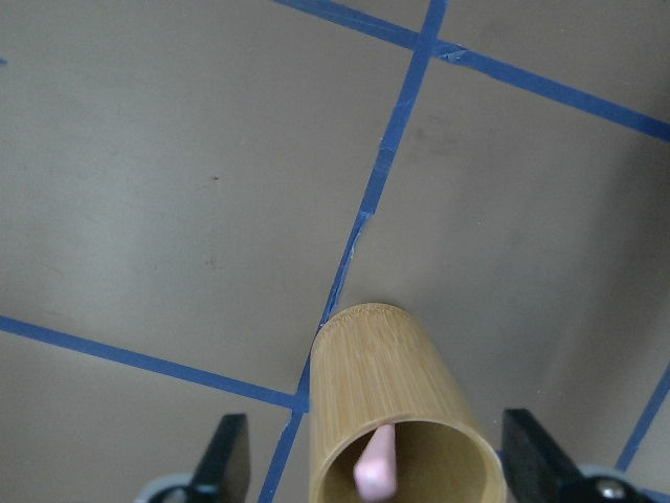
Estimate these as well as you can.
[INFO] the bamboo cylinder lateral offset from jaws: right: 0.8 cm
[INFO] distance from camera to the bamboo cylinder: 22.6 cm
